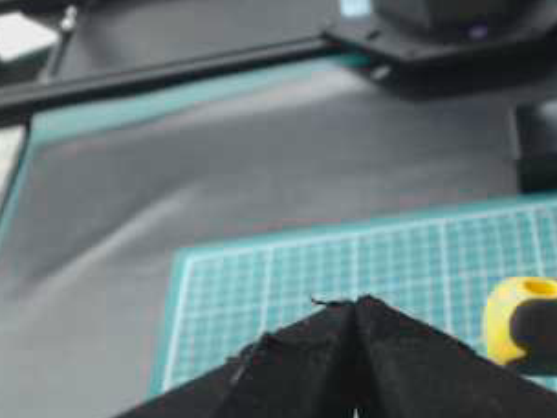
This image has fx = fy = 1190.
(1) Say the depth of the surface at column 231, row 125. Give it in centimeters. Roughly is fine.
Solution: 77 cm.
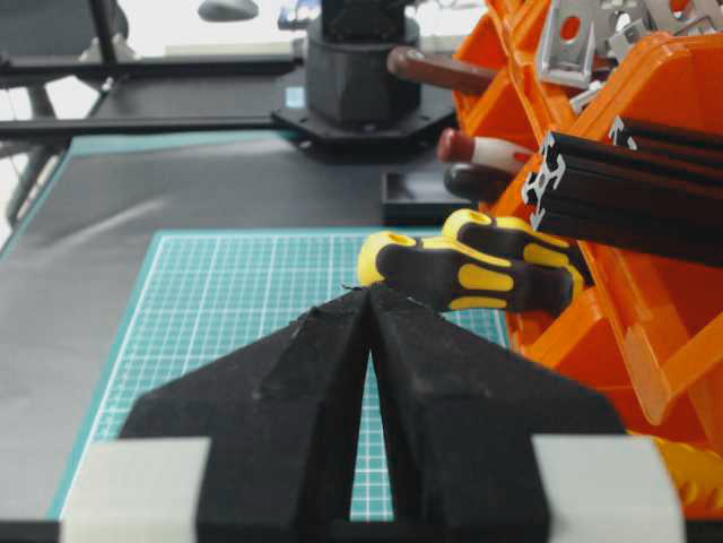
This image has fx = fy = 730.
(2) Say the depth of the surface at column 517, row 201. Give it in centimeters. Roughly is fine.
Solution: 35 cm.
